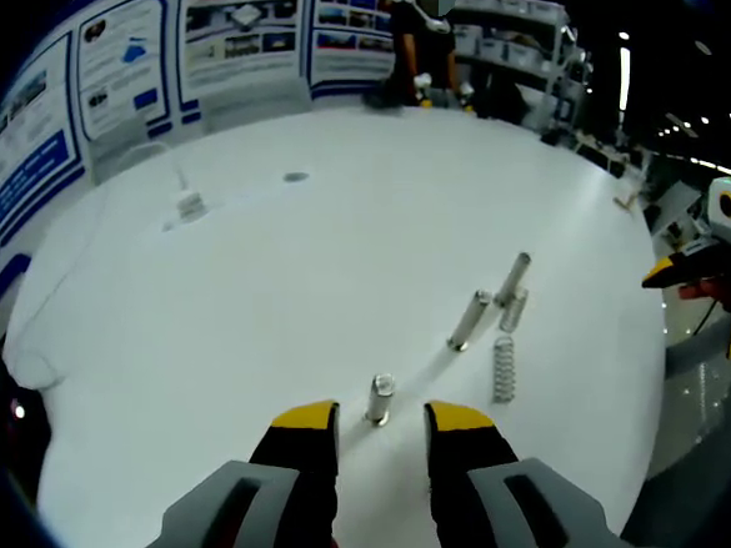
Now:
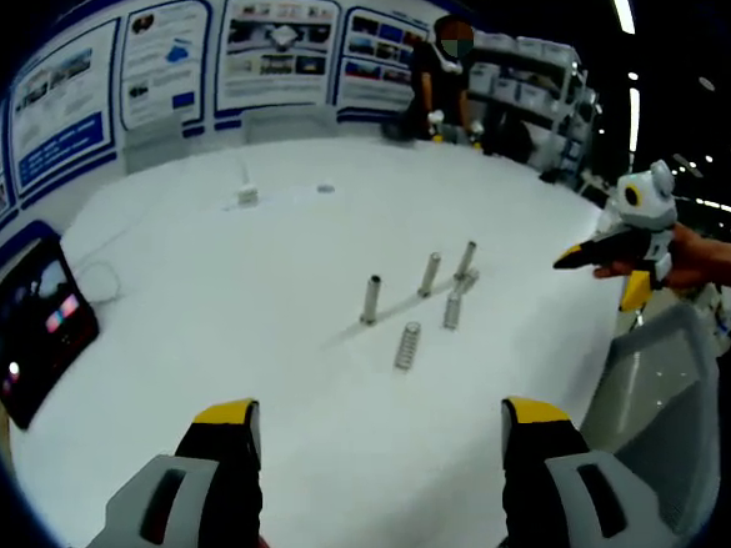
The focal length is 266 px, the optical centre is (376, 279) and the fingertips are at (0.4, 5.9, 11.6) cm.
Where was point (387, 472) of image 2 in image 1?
out of view
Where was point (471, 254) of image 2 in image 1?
[521, 271]
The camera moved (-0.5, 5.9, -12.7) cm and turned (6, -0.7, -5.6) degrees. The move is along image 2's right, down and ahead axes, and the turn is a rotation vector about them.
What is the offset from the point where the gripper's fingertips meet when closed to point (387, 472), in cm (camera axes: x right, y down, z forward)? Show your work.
Match in image 1: out of view, so can't triangulate
Depth ≈ 15.9 cm
Right of the camera ≈ 0.9 cm
Down from the camera ≈ 14.3 cm
From the fingertips = (right, down, depth) − fingertips = (0.9, 14.3, 15.9) − (0.4, 5.9, 11.6) = (0.5, 8.4, 4.3) cm
Between the fingers? no
